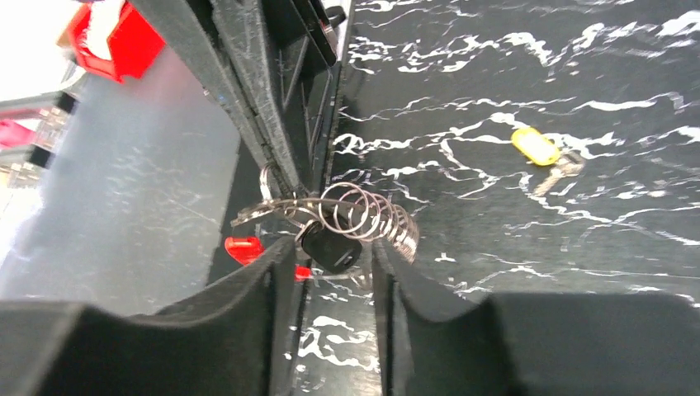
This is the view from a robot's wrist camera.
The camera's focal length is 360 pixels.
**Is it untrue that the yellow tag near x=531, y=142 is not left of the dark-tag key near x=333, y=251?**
No.

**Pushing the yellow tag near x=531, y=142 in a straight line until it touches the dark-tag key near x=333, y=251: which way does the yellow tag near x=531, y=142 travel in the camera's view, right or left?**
Left.

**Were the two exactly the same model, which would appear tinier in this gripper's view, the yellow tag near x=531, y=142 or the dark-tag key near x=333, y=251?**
The yellow tag.

